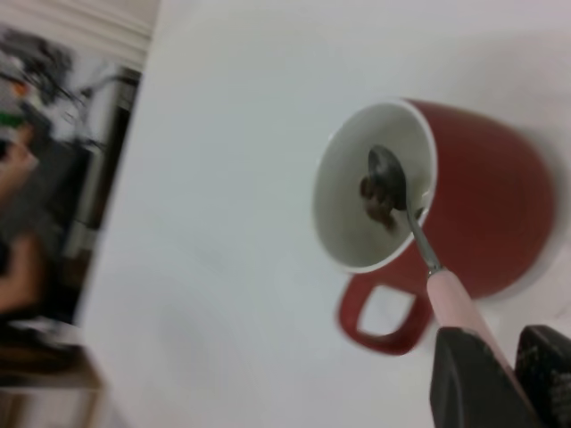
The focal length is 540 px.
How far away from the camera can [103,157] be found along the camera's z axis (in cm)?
114.8

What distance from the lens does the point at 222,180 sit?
522mm

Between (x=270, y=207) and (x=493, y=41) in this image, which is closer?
(x=493, y=41)

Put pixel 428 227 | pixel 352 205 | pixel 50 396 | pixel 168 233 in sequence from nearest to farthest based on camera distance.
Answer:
pixel 428 227 → pixel 352 205 → pixel 168 233 → pixel 50 396

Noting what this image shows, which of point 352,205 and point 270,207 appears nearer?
point 352,205

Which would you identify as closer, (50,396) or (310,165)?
(310,165)

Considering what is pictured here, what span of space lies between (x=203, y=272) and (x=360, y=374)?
0.23 metres

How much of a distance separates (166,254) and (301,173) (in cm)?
23.7

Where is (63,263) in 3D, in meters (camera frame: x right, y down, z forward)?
(-0.475, 0.097, 1.197)

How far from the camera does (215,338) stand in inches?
18.79

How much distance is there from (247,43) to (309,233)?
0.23 metres

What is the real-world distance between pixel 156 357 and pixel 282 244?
22.8 centimetres

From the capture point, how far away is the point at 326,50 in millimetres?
421

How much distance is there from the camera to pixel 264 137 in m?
0.47

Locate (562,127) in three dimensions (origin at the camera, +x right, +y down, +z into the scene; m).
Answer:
(0.133, -0.043, 0.258)

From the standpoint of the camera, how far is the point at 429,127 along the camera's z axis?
0.21 meters

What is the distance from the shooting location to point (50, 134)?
1.50m

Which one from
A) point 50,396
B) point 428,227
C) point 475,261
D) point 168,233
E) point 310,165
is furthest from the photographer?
point 50,396

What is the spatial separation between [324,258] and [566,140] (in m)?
0.17

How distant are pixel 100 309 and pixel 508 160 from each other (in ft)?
2.05

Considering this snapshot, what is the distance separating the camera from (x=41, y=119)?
1.64 m

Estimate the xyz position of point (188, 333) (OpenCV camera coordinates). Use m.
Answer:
(-0.088, 0.110, 0.519)

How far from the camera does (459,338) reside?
0.381ft
